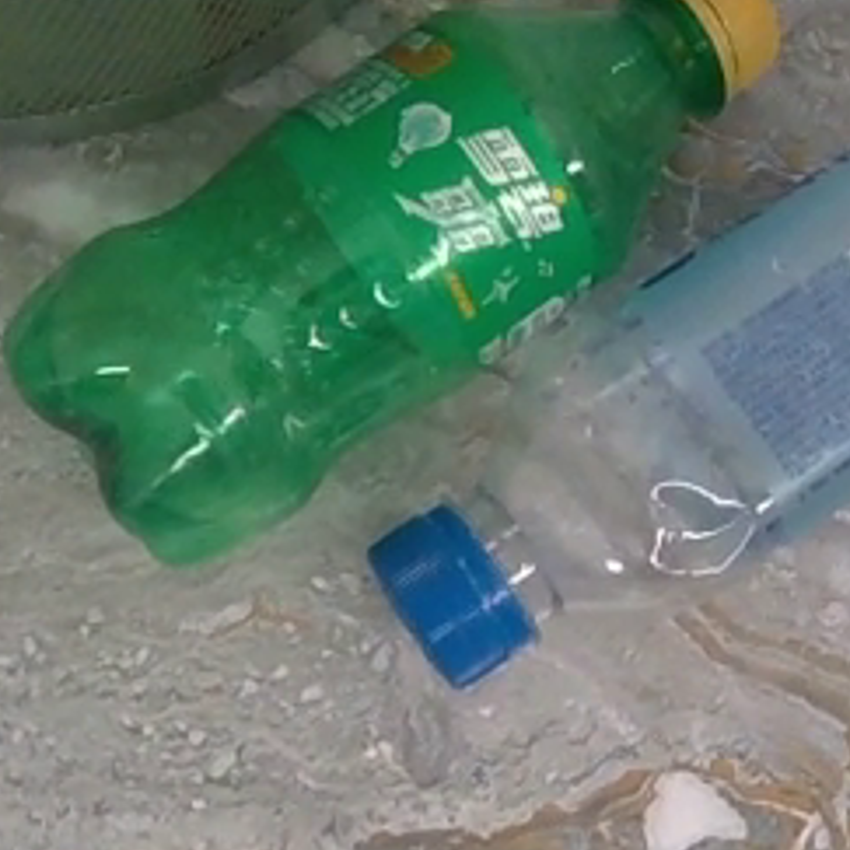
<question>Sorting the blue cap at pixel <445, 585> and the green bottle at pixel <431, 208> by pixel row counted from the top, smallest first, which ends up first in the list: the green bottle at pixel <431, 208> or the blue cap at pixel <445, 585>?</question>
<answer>The green bottle</answer>
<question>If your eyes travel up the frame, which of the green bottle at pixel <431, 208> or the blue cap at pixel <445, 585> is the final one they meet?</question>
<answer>The green bottle</answer>
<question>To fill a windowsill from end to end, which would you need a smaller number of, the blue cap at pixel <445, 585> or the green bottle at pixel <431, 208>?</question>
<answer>The green bottle</answer>
